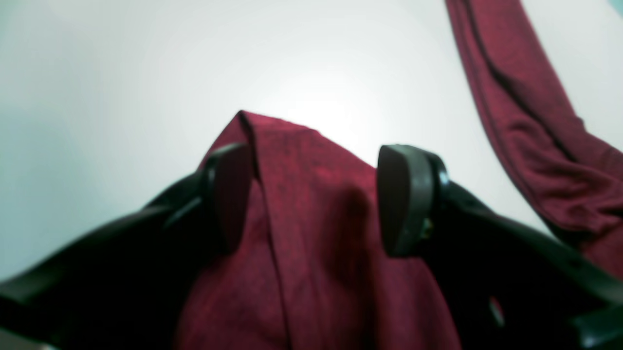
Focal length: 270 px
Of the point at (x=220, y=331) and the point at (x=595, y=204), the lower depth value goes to the point at (x=220, y=331).
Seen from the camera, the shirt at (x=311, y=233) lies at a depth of 13.8 centimetres.
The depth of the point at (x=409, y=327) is 13.1 centimetres.
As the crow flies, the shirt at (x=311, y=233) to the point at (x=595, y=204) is 19.8 centimetres.
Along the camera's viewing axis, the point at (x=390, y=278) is 13.5 centimetres out.
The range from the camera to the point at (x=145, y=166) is 13.5 centimetres.
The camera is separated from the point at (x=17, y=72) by 13.5 centimetres.
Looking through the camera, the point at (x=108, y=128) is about 13.7 centimetres away.
